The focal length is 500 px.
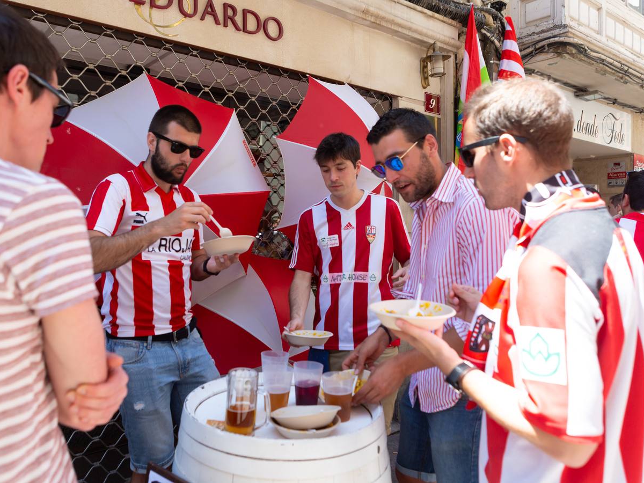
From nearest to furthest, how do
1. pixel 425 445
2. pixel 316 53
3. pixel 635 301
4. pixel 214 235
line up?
pixel 635 301
pixel 425 445
pixel 214 235
pixel 316 53

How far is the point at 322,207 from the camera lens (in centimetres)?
347

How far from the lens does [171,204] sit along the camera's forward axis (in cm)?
285

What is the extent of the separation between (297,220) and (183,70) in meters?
2.51

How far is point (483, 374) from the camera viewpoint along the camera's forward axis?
1.36 m

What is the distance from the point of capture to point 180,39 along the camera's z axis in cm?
365

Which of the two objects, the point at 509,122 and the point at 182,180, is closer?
the point at 509,122

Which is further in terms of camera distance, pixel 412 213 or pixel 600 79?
pixel 600 79

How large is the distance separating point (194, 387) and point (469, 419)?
150 cm

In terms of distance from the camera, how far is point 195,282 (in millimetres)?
3201

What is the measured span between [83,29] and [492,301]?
3.18m

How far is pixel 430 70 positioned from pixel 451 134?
2.52ft

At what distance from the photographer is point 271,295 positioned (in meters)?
3.46

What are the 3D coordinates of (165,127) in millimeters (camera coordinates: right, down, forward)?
(-865, -625, 2750)

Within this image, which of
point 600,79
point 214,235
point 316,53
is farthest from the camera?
point 600,79

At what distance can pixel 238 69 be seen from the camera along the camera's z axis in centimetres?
499

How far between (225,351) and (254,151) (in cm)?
197

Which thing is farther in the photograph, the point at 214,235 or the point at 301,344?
the point at 214,235

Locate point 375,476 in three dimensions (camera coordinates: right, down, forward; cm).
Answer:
(17, 75, 161)

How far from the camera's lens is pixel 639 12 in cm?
1033

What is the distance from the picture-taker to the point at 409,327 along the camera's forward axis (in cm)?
148

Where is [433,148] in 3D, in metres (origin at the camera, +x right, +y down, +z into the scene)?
(0.56, -0.47, 2.57)

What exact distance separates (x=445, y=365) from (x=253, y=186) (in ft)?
7.02
